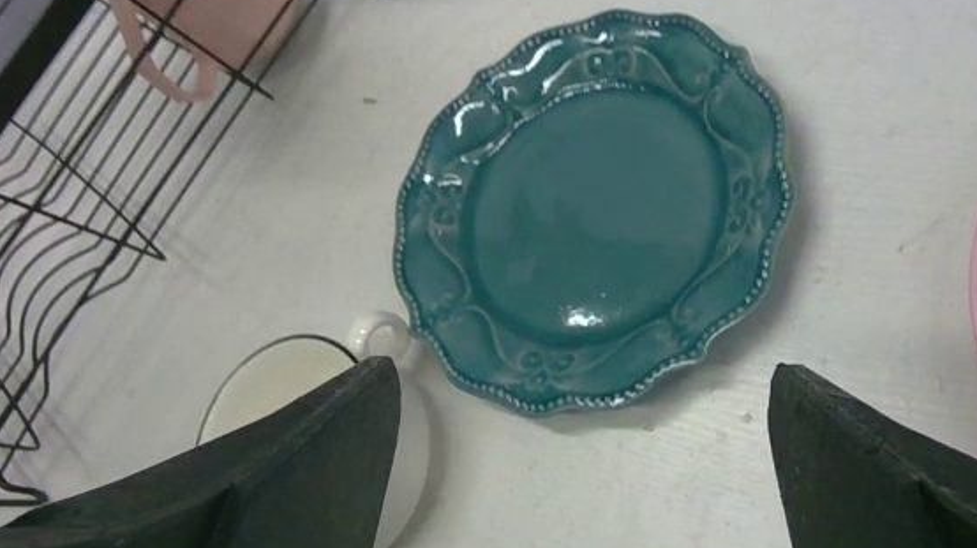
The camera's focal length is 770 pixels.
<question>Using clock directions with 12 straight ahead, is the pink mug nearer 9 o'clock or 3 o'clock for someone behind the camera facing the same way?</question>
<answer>9 o'clock.</answer>
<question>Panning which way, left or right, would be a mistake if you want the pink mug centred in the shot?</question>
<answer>Right.</answer>
